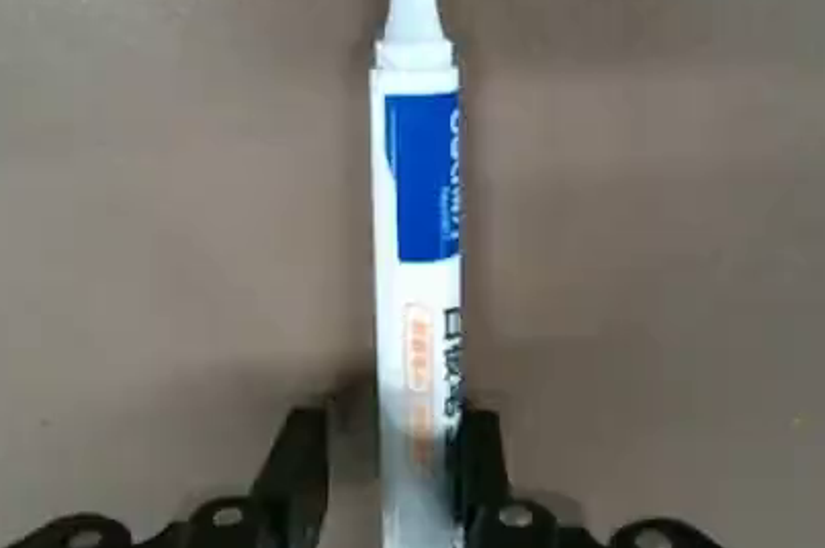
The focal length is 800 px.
Say whether the marker at pixel <418, 309> is less than 2 inches from the pincer tips. Format: JSON Answer: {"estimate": true}
